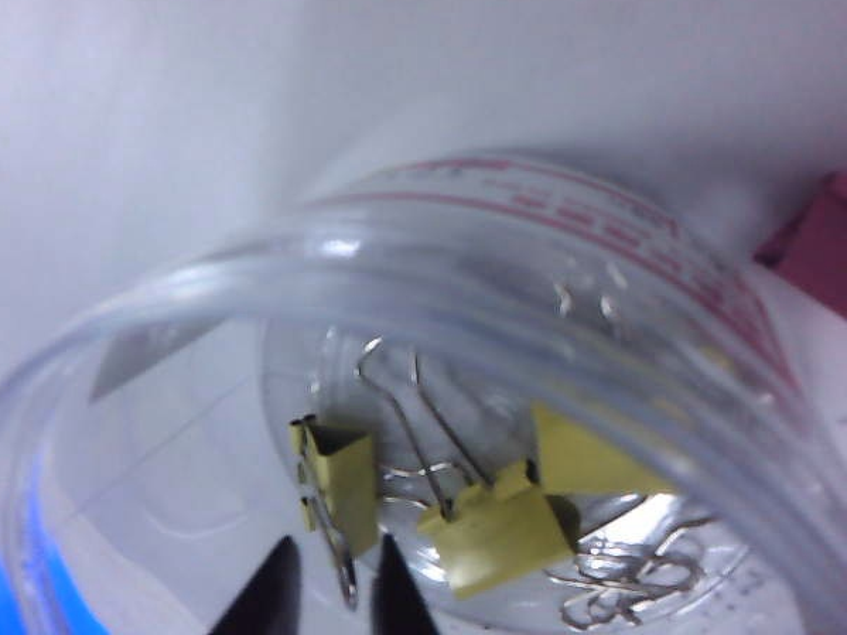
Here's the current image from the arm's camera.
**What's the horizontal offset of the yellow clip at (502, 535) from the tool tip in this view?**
Right: 27 millimetres.

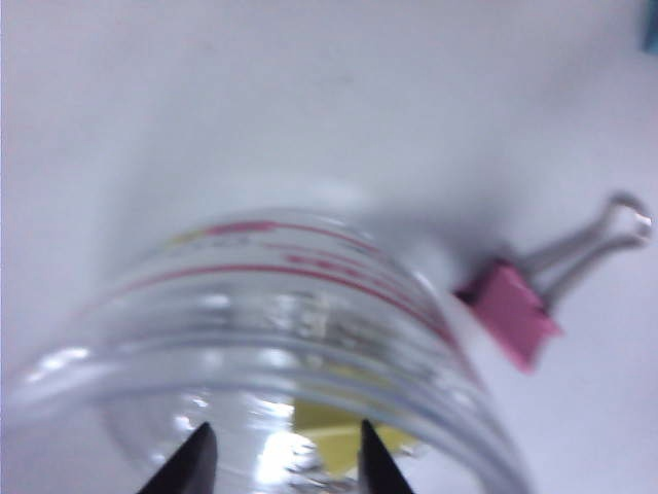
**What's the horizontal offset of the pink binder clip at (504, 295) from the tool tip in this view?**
Right: 50 millimetres.

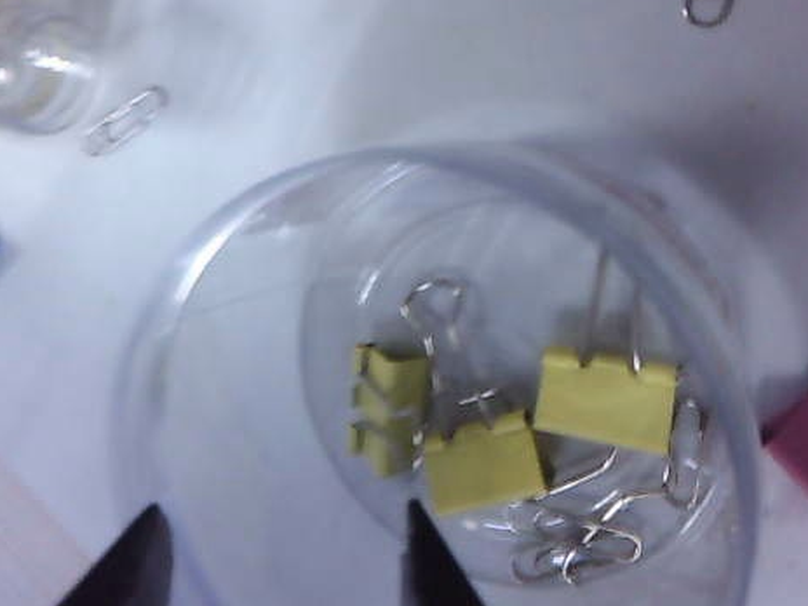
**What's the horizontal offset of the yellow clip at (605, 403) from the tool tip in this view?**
Right: 56 millimetres.

